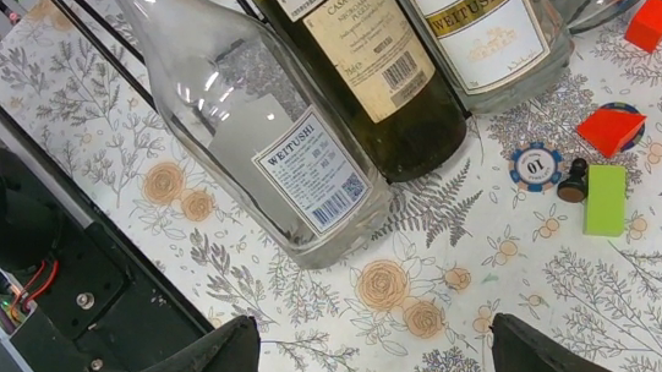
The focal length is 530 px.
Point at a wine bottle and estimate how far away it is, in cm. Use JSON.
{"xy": [327, 4], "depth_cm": 30.9}
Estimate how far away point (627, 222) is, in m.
0.39
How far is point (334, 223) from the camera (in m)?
0.34
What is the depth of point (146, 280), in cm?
44.2
